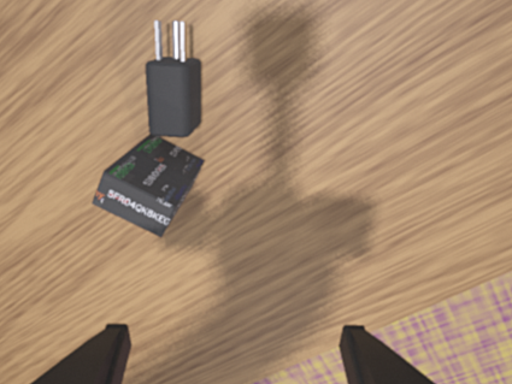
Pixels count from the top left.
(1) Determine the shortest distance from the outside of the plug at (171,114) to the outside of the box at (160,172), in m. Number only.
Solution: 0.011
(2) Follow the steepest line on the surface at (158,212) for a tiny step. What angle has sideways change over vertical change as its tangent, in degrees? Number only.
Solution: 90
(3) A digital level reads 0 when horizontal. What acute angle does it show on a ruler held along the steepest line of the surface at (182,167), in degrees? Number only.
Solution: 90
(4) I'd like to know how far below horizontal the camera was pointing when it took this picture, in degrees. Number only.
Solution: 69
